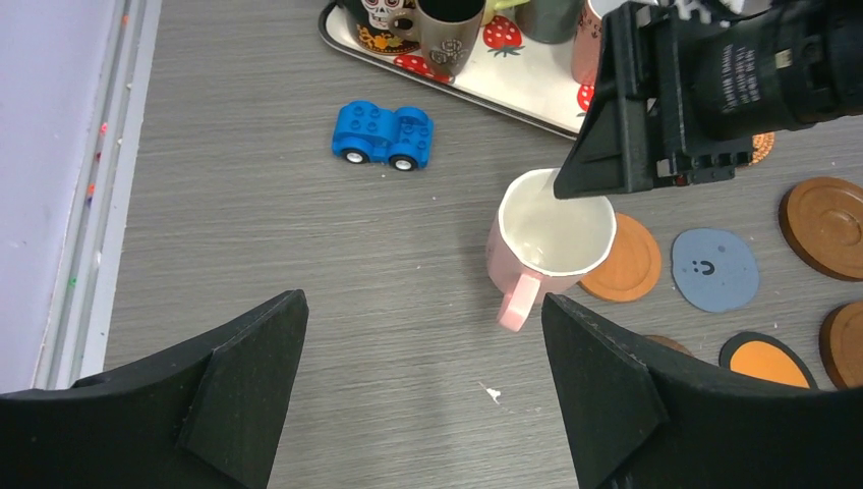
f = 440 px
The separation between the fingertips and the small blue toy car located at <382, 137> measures 29 cm.
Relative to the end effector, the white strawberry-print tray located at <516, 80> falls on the right.
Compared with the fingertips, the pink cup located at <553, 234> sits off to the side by 10 cm right.
